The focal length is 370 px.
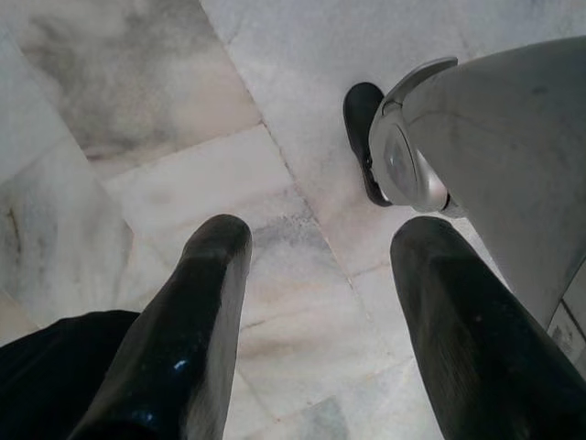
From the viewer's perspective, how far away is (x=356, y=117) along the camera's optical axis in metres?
0.53

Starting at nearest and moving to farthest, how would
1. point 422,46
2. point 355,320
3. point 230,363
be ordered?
1. point 230,363
2. point 422,46
3. point 355,320

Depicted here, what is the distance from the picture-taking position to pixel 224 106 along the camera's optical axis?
564 millimetres

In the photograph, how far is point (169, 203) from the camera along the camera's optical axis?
1.989 ft

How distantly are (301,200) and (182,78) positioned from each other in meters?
0.26

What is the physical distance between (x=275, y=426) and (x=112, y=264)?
1.400 feet

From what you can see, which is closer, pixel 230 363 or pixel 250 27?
pixel 230 363

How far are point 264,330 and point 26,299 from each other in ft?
1.46

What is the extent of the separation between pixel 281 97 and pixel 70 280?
0.49 metres

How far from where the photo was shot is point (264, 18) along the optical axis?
53.1cm

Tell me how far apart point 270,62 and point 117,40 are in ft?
0.77

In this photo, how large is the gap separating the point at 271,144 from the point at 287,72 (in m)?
0.11

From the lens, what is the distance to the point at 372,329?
633mm

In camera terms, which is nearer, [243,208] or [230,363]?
[230,363]

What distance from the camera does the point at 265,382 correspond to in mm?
674

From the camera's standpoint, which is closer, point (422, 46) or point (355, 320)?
point (422, 46)

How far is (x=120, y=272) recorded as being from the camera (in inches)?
25.42

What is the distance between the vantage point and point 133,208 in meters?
0.61

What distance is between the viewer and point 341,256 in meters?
0.61

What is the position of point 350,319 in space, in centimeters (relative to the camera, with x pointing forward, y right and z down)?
(63.1, 9.5, 16.9)

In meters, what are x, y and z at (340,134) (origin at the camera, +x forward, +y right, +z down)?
(0.564, 0.070, -0.132)

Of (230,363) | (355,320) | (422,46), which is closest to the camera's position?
(230,363)

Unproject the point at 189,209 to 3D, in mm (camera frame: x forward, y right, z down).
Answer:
(607, -173, -18)
